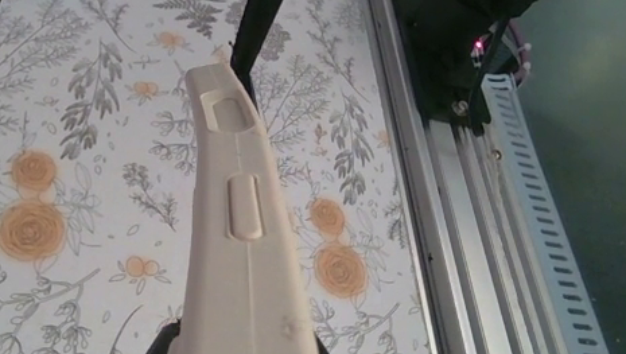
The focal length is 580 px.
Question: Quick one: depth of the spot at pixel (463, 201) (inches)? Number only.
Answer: 19.4

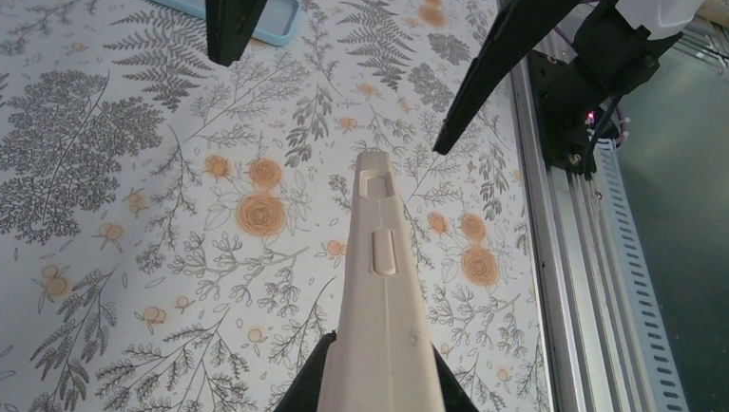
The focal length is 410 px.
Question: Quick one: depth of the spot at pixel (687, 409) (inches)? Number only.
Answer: 14.9

